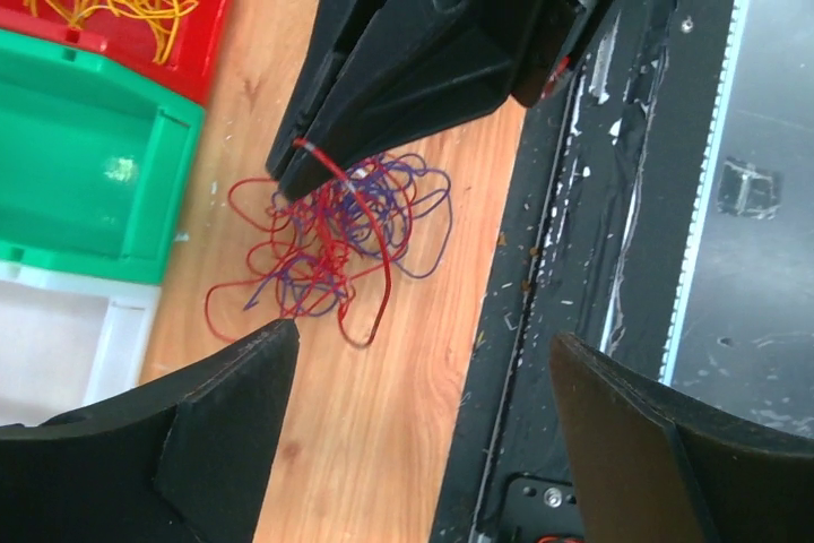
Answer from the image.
the green plastic bin at (67, 138) horizontal side vs hand = left
sideways alignment to the red bin at (197, 48) (centimeters; count right as positive) = -14.8
TCP to the green plastic bin at (67, 138) along tool axis (centimeters) = 20.0
the red bin at (197, 48) depth along approach from fingertips (centimeters) = 22.6
